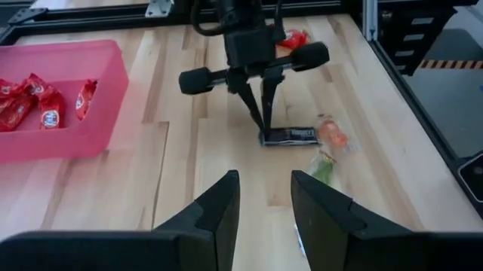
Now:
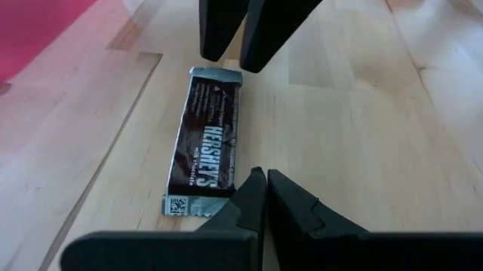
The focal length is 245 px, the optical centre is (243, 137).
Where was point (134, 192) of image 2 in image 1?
[175, 183]
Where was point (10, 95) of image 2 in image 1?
[111, 155]
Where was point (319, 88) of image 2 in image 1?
[242, 127]
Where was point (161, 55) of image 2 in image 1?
[168, 122]
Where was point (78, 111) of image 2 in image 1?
[142, 156]
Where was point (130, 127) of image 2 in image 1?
[166, 159]
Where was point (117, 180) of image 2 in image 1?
[168, 180]
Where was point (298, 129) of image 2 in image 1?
[233, 148]
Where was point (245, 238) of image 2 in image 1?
on the gripper
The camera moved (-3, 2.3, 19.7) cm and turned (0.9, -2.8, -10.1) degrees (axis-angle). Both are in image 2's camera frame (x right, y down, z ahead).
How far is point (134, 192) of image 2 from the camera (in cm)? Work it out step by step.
Match in image 1: (175, 183)
Lens distortion: small
Without the rotation = (175, 183) rotated by (-0.9, 2.8, 10.1) degrees = (180, 175)
Shift in x = 180 - 134 = 46 px
Pixels from centre = 180 - 243 = -63 px
Depth = (focal length × move right - pixels from centre × move ahead) / shift = (245 × (-3) - (-63) × 19.7) / 46 = (-735 - (-1241.1)) / 46 = 506.1 / 46 = 11.0 cm
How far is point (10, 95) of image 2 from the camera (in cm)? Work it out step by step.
Match in image 1: (111, 155)
Lens distortion: small
Without the rotation = (111, 155) rotated by (-0.9, 2.8, 10.1) degrees = (125, 137)
Shift in x = 125 - 10 = 115 px
Pixels from centre = 125 - 243 = -118 px
Depth = (focal length × move right - pixels from centre × move ahead) / shift = (245 × (-3) - (-118) × 19.7) / 115 = (-735 - (-2324.6)) / 115 = 1589.6 / 115 = 13.8 cm
